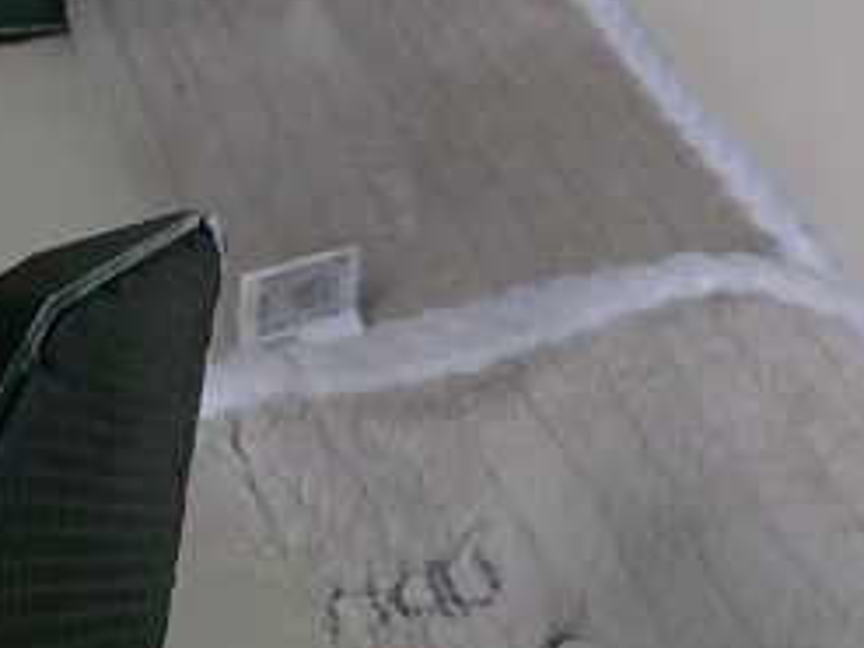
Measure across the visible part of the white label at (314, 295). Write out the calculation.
Actual size ≈ 2.3 cm
Edges: (241, 302), (359, 292)
Size in the image = sqrt((359 - 241)^2 + (302 - 292)^2) = 118 px
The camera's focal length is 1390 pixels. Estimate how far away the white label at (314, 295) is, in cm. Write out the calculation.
Depth = focal length * actual size / size in the image = 1390 * 2.3 / 118 = 27.1 cm
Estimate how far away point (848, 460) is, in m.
0.244
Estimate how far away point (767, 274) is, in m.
0.280
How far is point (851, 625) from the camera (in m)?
0.219
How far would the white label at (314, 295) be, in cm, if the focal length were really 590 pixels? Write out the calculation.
Depth = focal length * actual size / size in the image = 590 * 2.3 / 118 = 11.5 cm
